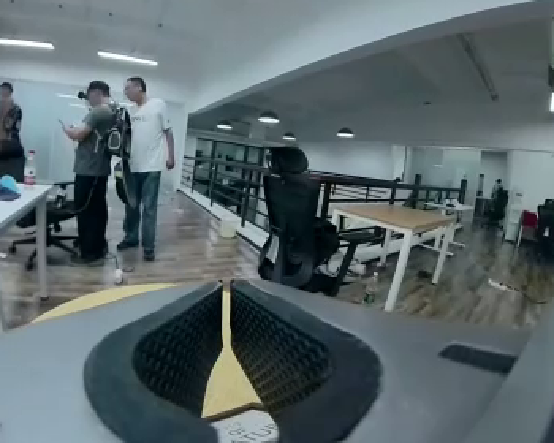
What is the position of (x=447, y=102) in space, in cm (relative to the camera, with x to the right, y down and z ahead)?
(456.3, -278.8, 526.4)

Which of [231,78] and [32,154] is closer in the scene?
[32,154]

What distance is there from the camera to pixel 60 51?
3064 millimetres

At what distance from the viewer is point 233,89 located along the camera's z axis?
3.455m

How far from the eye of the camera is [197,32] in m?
3.744

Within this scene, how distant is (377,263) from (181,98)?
18.030ft

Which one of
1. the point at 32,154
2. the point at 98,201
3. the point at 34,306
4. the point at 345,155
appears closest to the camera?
the point at 32,154

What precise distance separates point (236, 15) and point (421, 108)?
5.344m

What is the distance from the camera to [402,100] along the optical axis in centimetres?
557.3

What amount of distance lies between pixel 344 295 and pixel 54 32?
23.804 feet

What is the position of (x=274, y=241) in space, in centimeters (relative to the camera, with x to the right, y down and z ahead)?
(-1.3, 12.0, 147.5)

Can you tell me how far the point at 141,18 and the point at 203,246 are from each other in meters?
4.482

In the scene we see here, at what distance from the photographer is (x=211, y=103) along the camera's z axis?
4234 millimetres

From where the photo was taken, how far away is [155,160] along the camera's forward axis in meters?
2.109

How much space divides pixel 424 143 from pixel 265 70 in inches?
209.45

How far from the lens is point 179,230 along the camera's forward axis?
3133mm

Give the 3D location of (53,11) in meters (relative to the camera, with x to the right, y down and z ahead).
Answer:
(-4.193, -3.865, 2.143)

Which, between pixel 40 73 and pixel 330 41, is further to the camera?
pixel 40 73

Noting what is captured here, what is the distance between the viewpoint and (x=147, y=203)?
2.122m

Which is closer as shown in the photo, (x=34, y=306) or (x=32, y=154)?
(x=32, y=154)

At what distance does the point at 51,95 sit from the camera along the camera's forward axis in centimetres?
333.7

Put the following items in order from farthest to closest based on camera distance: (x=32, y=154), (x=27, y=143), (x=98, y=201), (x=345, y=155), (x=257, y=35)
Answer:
(x=345, y=155) > (x=27, y=143) > (x=257, y=35) > (x=98, y=201) > (x=32, y=154)

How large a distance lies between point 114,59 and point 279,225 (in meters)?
5.727
